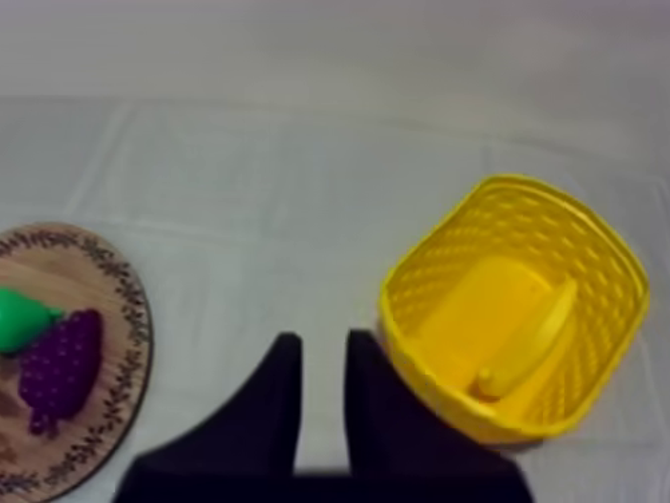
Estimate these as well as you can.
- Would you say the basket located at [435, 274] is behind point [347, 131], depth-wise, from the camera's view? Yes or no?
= no
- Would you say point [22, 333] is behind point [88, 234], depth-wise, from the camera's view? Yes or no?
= no
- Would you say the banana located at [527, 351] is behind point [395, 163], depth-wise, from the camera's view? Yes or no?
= no
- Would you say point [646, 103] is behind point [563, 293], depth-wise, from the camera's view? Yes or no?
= yes
